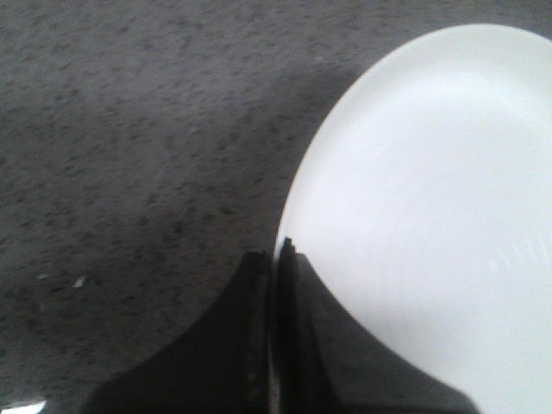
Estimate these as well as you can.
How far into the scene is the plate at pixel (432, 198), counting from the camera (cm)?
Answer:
The plate at pixel (432, 198) sits about 17.0 centimetres away.
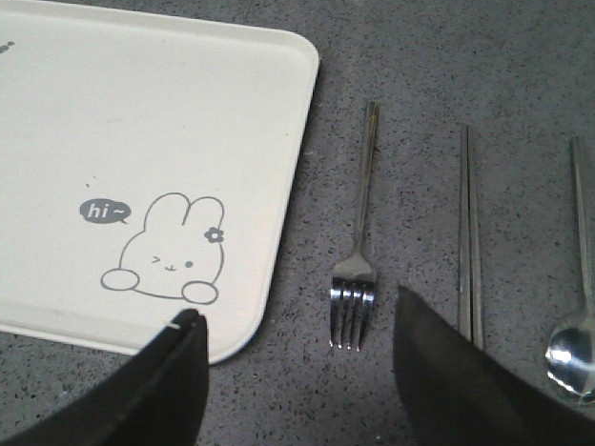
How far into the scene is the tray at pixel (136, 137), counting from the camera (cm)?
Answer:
The tray at pixel (136, 137) sits about 32.5 centimetres away.
